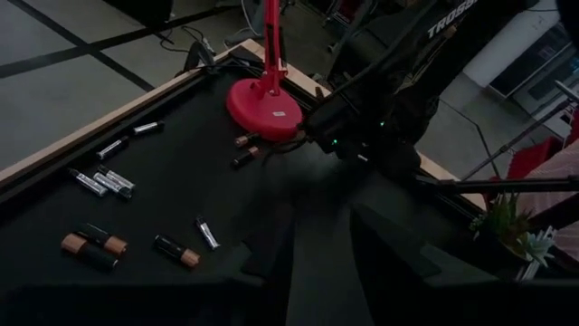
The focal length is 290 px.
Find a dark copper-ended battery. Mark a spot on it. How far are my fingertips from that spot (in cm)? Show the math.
Where the fingertips would meet: pixel (318, 217), depth ≈ 11.0 cm
Dark copper-ended battery: pixel (75, 244), depth ≈ 26.3 cm
Ahead = object depth − fingertip depth = 26.3 − 11.0 = 15.3 cm
Right of the fingertips ≈ -20.6 cm
Down from the fingertips ≈ 5.3 cm
Total distance = √(ahead² + right² + down²) = √(15.3² + (-20.6)² + 5.3²) = 26.2 cm
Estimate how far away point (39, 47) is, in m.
1.466
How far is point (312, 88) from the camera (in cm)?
70.6
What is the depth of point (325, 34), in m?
3.526
